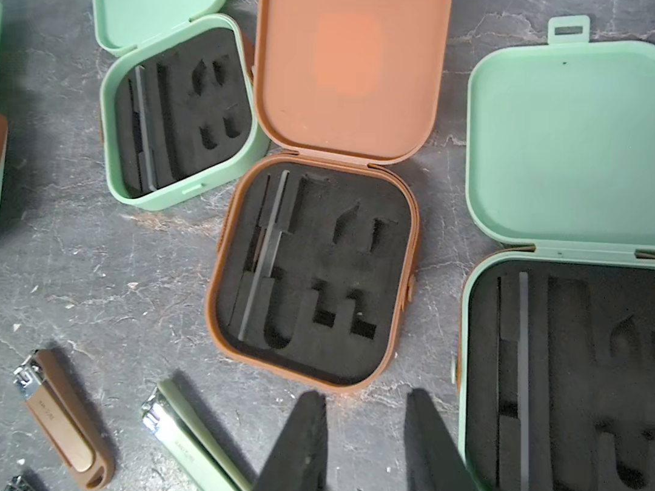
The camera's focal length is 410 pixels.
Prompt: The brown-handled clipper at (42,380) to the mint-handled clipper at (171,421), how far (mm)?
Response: approx. 89 mm

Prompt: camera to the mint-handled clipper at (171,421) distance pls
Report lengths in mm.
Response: approx. 221 mm

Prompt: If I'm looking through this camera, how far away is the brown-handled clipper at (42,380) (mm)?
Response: approx. 240 mm

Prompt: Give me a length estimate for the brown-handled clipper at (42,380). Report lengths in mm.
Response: approx. 85 mm

